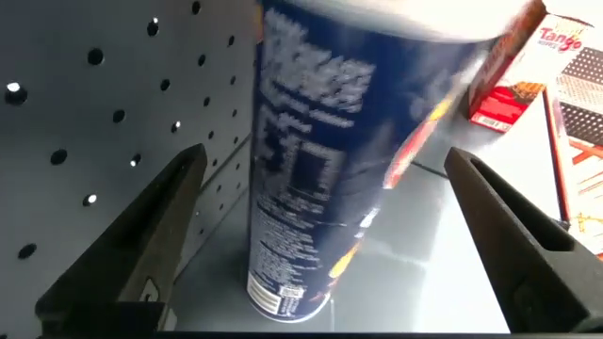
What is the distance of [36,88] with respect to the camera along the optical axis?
0.082 metres

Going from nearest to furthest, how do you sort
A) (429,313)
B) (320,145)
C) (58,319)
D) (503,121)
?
(58,319)
(320,145)
(429,313)
(503,121)

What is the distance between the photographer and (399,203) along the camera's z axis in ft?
0.912

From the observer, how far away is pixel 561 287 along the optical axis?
70 millimetres

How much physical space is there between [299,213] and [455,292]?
0.187 meters

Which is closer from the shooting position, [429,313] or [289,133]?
[289,133]

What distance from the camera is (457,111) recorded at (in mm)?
385

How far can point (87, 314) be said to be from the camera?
0.062 metres

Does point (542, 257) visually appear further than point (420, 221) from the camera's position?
No

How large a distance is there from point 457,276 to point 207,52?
0.237m

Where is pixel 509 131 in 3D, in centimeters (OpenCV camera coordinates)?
(25.7, -5.2, 37.6)

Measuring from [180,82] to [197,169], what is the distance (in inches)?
1.78

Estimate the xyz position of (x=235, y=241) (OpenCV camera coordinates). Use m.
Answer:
(-0.049, 0.051, 0.230)

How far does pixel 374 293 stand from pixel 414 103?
0.593 ft

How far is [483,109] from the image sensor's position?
1.190ft

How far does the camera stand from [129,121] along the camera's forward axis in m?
0.117

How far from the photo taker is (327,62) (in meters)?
0.069

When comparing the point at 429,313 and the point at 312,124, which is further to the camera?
the point at 429,313

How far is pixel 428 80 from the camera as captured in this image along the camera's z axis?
0.071m

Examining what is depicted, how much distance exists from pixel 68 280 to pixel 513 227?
11.5 cm

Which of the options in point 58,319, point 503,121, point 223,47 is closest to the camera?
point 58,319

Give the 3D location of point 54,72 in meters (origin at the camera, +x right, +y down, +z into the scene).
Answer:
(-0.069, -0.028, 0.085)

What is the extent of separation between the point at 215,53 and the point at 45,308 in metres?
0.123
